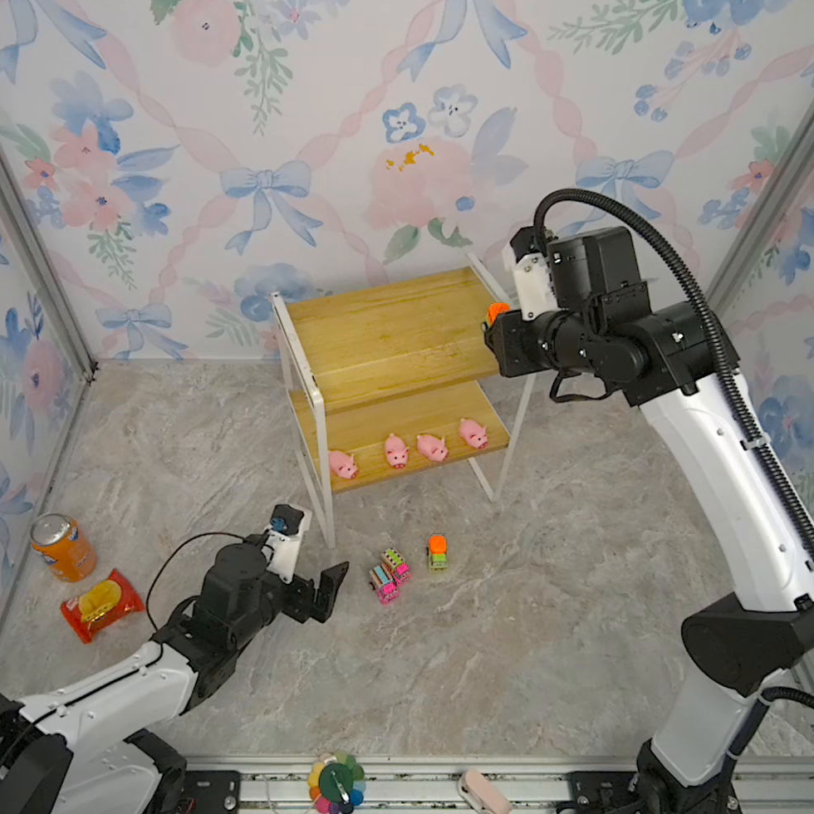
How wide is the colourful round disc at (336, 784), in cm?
7.4
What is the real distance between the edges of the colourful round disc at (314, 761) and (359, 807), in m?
0.074
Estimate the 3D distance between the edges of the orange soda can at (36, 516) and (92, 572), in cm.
11.6
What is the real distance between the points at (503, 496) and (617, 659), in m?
0.289
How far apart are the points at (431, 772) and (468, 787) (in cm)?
6.3
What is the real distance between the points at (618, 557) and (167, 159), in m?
0.929
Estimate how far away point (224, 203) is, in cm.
100.0
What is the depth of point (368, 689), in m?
0.846
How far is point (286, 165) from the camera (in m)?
0.955
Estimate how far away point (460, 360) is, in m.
0.773
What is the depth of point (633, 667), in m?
0.864
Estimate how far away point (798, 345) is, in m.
0.933
